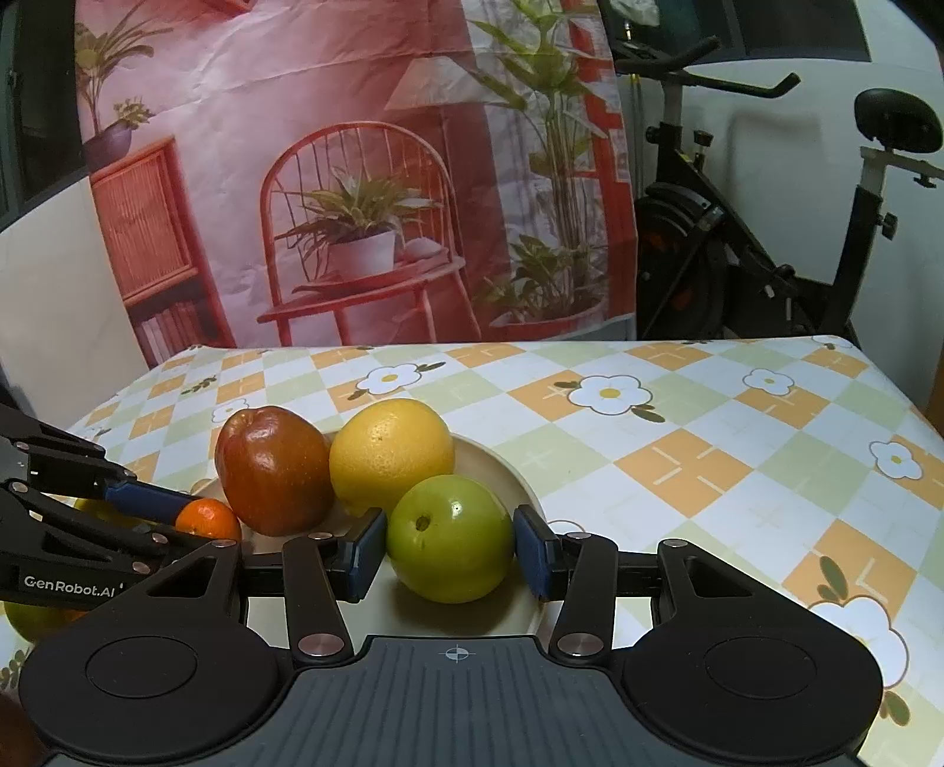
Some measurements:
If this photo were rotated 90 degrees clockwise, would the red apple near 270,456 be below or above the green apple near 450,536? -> Above
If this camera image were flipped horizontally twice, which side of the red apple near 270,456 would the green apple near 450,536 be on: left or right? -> Right
